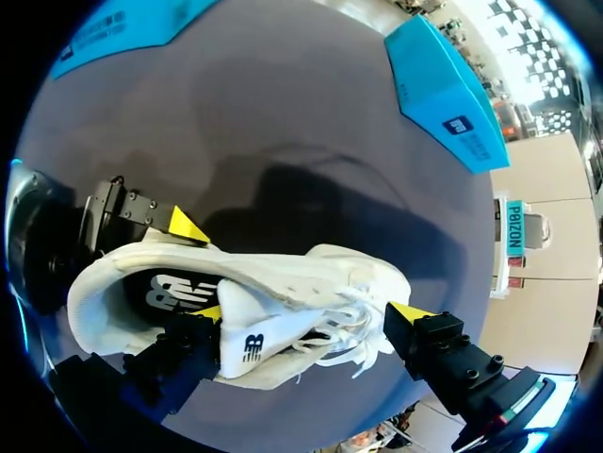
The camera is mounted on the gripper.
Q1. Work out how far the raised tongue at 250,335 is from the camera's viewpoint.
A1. 81 mm

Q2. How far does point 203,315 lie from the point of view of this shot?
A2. 79 mm

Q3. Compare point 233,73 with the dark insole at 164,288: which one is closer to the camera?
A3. the dark insole at 164,288

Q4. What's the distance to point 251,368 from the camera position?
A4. 81 mm

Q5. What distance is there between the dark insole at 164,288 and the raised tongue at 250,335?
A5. 86 mm

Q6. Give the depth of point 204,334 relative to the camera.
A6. 66 mm

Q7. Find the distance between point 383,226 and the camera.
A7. 255 mm

